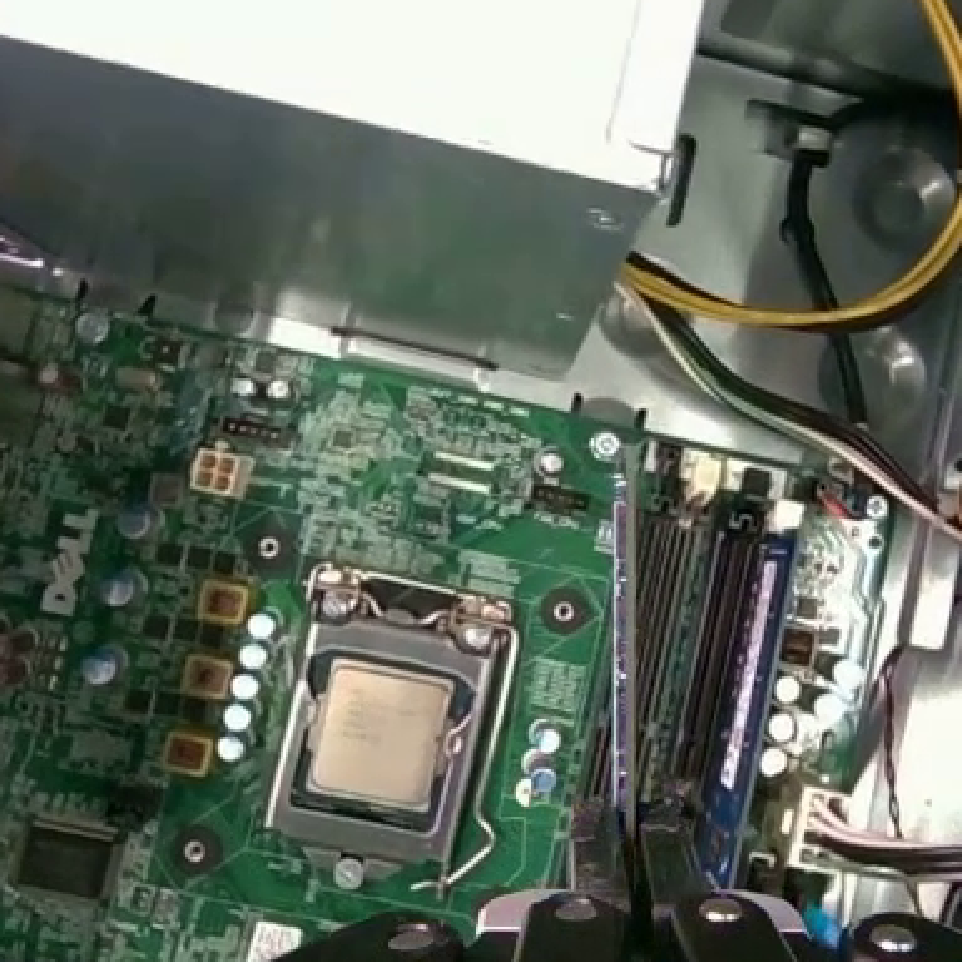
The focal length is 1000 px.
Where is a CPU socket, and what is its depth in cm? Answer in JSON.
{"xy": [402, 690], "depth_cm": 23.9}
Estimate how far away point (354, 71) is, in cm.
11.3
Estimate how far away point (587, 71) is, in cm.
11.5
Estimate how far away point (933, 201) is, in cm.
27.9
